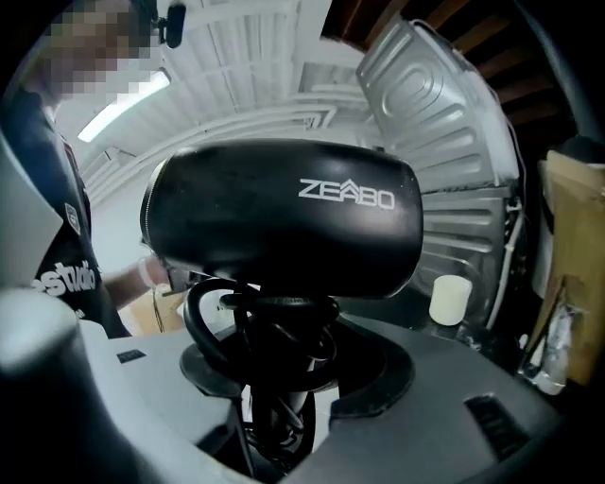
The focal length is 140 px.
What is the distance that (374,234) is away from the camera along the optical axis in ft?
0.216

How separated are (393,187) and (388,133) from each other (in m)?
0.803

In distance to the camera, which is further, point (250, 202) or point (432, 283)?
point (432, 283)

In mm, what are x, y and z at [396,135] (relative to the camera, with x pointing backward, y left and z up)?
(-513, -452, 506)

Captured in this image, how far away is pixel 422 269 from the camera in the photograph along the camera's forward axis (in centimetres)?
58.4

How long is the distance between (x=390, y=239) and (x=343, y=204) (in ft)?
0.100

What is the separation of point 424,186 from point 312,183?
2.284ft

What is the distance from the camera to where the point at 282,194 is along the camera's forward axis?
6.5 centimetres

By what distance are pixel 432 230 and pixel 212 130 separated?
2315 millimetres

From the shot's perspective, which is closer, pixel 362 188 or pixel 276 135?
pixel 362 188

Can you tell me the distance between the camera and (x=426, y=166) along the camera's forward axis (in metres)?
0.435

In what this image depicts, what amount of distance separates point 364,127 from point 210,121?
2338mm

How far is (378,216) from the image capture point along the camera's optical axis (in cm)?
6.6

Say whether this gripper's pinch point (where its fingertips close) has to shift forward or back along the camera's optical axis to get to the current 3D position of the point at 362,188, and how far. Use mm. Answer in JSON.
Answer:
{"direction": "back", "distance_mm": 41}

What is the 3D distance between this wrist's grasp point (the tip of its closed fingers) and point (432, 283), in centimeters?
77.0

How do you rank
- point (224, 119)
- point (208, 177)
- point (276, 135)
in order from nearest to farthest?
point (208, 177)
point (224, 119)
point (276, 135)

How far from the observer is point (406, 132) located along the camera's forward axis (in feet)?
1.491

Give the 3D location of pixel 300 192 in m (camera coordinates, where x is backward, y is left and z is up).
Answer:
(-0.065, 0.001, 0.023)

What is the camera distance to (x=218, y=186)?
0.211 ft

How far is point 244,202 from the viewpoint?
65 millimetres

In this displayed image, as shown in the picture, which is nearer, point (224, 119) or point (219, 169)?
point (219, 169)

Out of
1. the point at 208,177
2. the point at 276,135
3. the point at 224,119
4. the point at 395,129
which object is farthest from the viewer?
the point at 276,135

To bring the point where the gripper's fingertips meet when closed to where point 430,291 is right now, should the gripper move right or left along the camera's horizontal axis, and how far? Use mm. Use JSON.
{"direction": "right", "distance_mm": 637}

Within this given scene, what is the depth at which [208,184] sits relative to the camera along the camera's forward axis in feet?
0.211

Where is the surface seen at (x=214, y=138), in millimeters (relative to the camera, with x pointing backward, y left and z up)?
(-1509, 1190, 1404)

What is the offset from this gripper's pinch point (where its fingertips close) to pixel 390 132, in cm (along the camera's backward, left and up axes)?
(-42.8, -44.6, 59.0)
